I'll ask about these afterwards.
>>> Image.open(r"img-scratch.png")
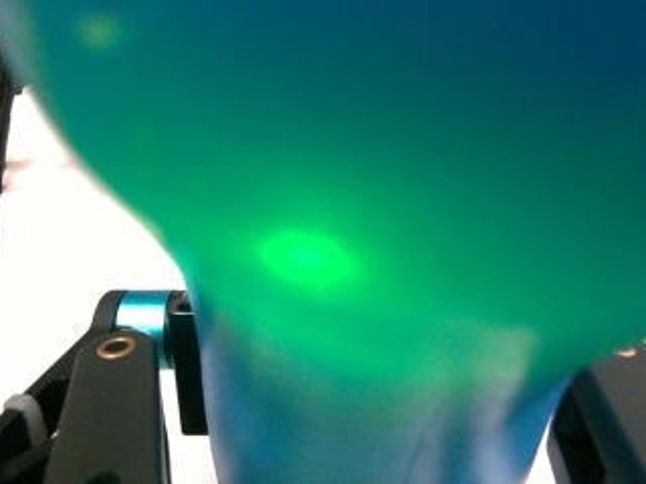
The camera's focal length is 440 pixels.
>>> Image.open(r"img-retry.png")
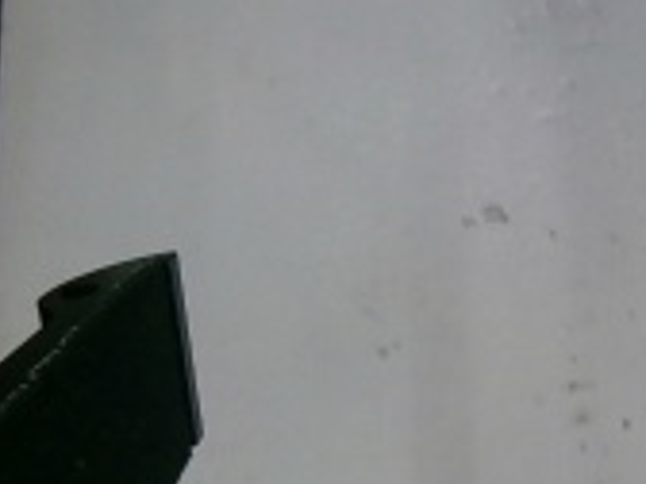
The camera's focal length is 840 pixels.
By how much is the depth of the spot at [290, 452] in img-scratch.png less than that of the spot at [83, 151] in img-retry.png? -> 23.0 centimeters.
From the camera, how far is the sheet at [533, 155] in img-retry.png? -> Approximately 28.8 centimeters.
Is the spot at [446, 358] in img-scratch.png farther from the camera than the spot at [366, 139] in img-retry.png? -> No.
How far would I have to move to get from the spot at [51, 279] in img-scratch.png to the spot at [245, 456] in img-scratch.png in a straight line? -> Approximately 16.5 centimeters.
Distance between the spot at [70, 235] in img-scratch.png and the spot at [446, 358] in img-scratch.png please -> Approximately 21.6 centimeters.
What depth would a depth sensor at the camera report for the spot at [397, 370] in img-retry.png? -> Approximately 27.1 centimeters.
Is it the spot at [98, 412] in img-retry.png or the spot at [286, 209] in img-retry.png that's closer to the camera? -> The spot at [98, 412] in img-retry.png.
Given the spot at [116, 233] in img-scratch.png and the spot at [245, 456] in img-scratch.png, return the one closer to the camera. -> The spot at [245, 456] in img-scratch.png.
